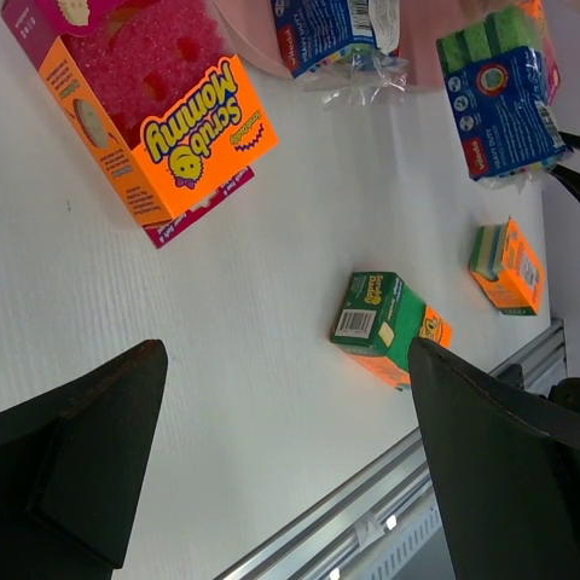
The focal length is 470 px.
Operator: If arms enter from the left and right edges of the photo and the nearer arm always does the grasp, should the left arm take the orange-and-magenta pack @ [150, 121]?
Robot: Yes
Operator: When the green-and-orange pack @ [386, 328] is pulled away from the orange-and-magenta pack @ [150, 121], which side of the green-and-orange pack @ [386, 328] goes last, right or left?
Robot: Left
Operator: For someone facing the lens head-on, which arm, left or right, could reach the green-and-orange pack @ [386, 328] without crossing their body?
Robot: Left
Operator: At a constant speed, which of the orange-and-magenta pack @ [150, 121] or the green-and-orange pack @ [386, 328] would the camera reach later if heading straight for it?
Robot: The green-and-orange pack
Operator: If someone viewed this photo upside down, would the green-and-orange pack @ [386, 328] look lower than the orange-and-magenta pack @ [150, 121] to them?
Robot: No
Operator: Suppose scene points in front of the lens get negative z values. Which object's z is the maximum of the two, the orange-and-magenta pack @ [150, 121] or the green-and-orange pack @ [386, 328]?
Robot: The orange-and-magenta pack
